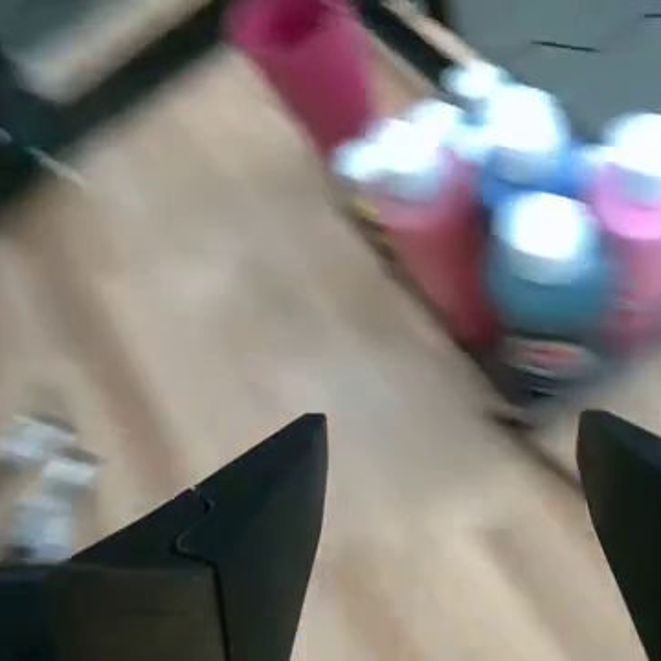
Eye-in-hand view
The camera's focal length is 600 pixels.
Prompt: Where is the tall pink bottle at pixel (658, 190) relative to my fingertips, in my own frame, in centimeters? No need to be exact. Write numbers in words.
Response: eight centimetres right, three centimetres up, thirteen centimetres forward

